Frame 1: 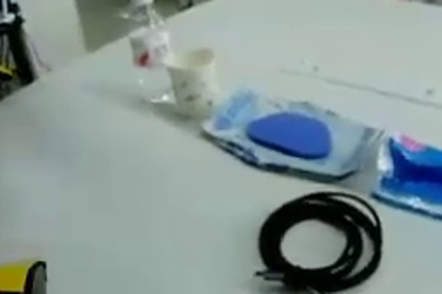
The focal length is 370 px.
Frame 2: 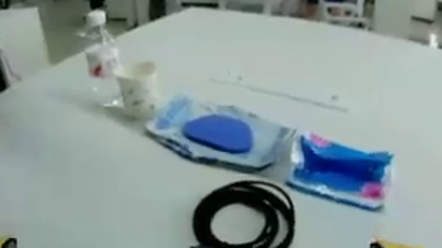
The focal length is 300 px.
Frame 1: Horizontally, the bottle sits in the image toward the left.
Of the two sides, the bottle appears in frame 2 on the left.
